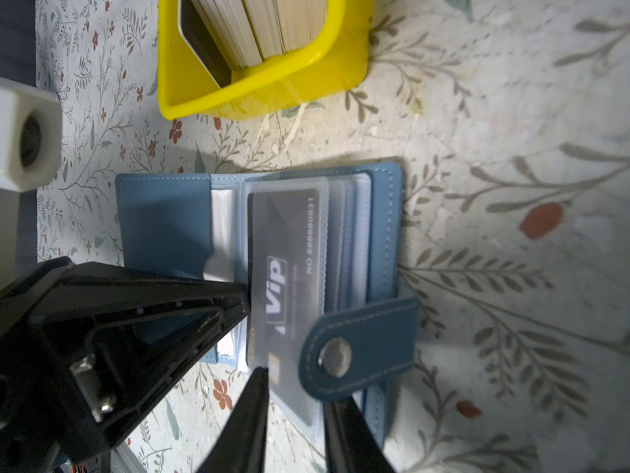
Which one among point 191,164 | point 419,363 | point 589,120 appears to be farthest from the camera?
point 191,164

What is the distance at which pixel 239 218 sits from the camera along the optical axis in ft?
0.394

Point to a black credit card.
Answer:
(282, 253)

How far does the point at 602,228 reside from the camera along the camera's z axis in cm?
7.5

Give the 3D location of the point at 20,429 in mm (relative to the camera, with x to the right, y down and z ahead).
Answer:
(-88, 54, 74)

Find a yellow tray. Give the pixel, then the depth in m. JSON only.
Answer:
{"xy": [258, 90], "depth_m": 0.093}

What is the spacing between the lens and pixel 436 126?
9.5cm

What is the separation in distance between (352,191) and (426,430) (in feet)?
0.278

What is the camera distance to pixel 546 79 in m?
0.079

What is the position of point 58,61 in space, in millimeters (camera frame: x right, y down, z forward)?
(-354, -225, 338)

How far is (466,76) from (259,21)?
80 millimetres

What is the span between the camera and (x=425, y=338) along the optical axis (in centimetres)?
9.9

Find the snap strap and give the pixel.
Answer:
(360,343)

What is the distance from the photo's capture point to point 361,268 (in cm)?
9.1

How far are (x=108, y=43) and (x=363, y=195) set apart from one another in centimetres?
31.5

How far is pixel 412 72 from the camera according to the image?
98mm

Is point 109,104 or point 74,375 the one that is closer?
point 74,375

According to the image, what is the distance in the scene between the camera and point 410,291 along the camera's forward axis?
10.0cm

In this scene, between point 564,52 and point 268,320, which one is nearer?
point 564,52

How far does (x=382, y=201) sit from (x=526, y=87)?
5.0 cm
